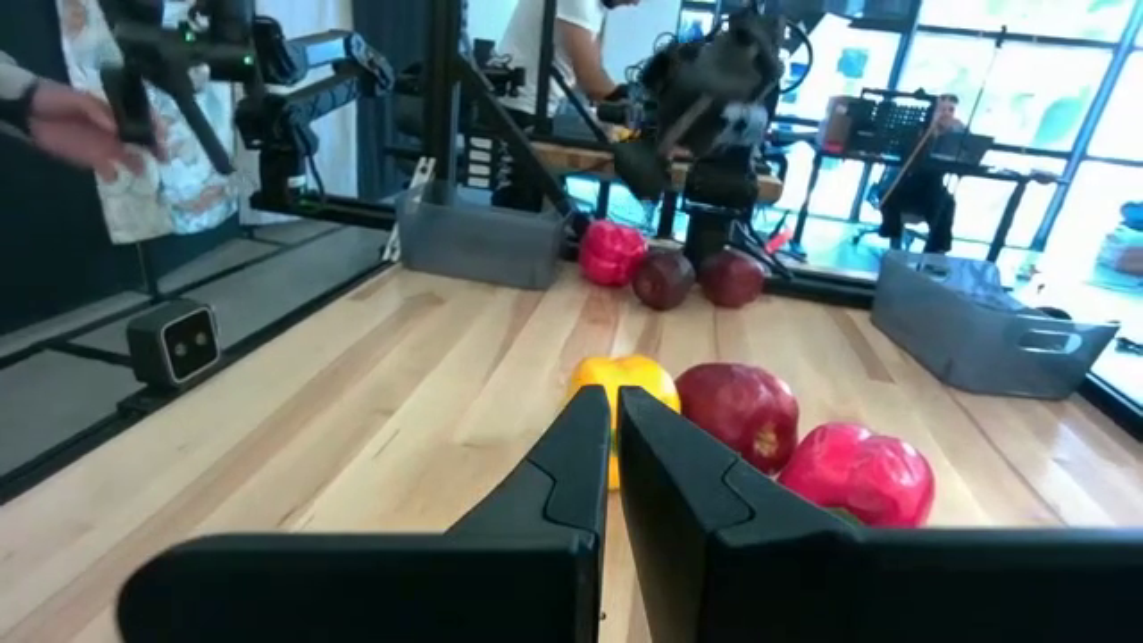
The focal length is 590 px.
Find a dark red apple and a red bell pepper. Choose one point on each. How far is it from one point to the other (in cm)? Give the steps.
Dark red apple: pixel (665, 274), depth ~ 64.3 cm
Red bell pepper: pixel (854, 470), depth ~ 28.8 cm
Offset across the image ~ 13.0 cm
Depth offset = 64.3 - 28.8 = 35.5 cm
Distance = sqrt(offset across the image**2 + depth offset**2) = sqrt(13.0**2 + 35.5**2) = 37.8 cm
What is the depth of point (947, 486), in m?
0.399
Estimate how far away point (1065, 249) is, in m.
3.578
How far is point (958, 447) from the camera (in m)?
0.448
